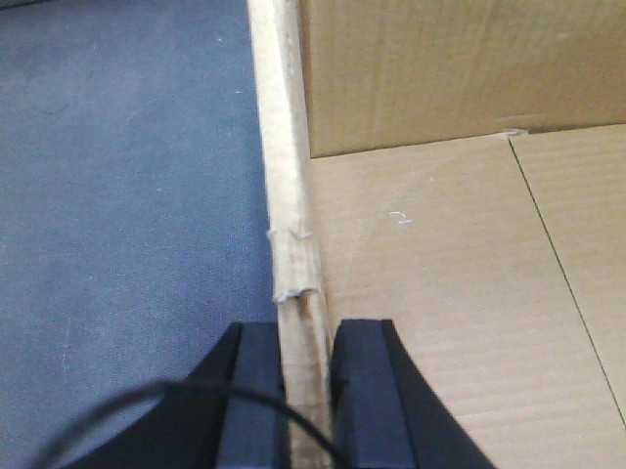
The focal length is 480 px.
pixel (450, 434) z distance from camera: 7 cm
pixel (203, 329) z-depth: 44 cm
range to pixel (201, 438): 7 cm
